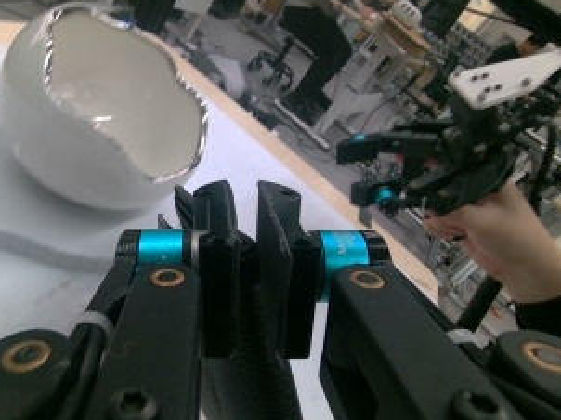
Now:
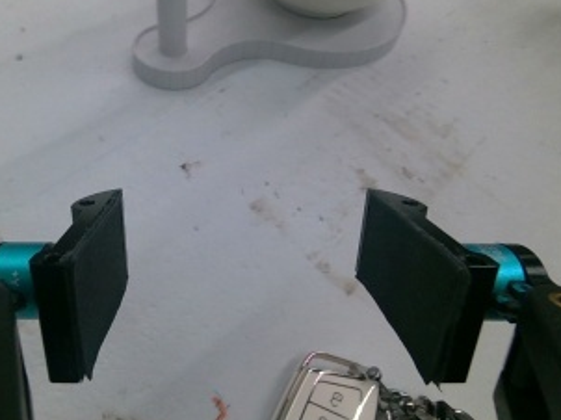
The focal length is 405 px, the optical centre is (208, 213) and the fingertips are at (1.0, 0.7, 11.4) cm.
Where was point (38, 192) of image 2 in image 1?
out of view
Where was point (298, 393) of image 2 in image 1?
out of view
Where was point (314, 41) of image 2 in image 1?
[73, 240]
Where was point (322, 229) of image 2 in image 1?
out of view
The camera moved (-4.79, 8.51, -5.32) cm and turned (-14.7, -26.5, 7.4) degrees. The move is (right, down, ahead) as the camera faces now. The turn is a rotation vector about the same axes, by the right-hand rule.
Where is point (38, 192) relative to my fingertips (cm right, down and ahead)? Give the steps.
In image 1: out of view, so can't triangulate
Estimated depth: about 23.3 cm
Right of the camera: about -9.9 cm
Down from the camera: about -1.3 cm
Offset = (right, down, depth) - fingertips = (-9.9, -1.3, 23.3) - (1.0, 0.7, 11.4) = (-10.9, -2.0, 11.9) cm
Would closing now pinch that exact spot? no
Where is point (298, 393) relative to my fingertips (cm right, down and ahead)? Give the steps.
In image 1: out of view, so can't triangulate
Estimated depth: about 17.5 cm
Right of the camera = (x - centre x) * depth / focal length = (298 - 208) * 17.5 / 405 = 3.9 cm
Down from the camera = (y - centre y) * depth / focal length = (393 - 213) * 17.5 / 405 = 7.8 cm
Offset = (right, down, depth) - fingertips = (3.9, 7.8, 17.5) - (1.0, 0.7, 11.4) = (2.9, 7.1, 6.1) cm
Would closing now pinch that exact spot? no
